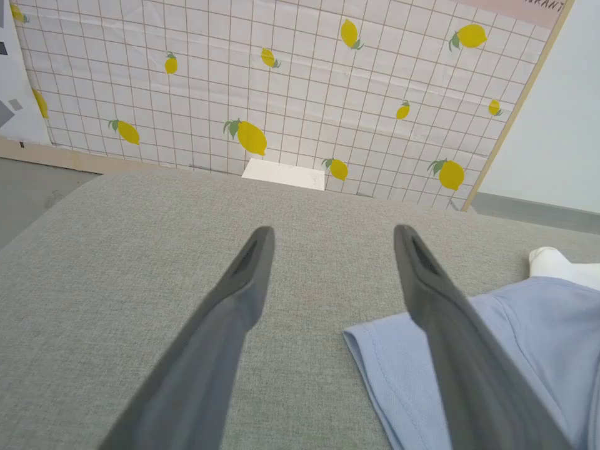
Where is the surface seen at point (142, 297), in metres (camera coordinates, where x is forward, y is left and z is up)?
(0.220, 0.108, -0.049)

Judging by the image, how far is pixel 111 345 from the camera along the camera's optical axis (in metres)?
0.190

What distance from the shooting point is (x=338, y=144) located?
80.1 cm

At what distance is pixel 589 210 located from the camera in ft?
3.509

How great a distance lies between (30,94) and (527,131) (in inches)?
55.14

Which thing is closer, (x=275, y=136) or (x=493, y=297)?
(x=493, y=297)

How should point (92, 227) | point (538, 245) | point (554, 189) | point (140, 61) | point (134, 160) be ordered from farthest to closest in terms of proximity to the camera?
point (554, 189) → point (134, 160) → point (140, 61) → point (538, 245) → point (92, 227)

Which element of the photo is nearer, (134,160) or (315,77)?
(315,77)

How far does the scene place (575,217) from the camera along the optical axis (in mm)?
1056

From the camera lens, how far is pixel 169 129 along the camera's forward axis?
2.661 ft

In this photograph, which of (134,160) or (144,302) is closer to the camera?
(144,302)

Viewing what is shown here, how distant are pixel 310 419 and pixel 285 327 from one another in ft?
0.192

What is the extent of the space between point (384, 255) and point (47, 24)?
2.912 ft

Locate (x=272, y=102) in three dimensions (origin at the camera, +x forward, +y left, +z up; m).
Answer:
(0.749, 0.068, 0.300)

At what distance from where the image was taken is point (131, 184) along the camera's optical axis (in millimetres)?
345

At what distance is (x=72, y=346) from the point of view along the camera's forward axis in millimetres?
186

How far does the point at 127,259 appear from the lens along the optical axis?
0.808 feet

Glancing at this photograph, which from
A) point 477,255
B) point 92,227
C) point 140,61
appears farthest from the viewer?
point 140,61

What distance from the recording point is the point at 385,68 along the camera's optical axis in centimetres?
68.4

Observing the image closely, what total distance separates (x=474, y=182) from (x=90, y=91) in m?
1.024

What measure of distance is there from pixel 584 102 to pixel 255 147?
1.002m

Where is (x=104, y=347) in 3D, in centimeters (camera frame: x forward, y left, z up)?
(18.8, 11.5, -7.2)
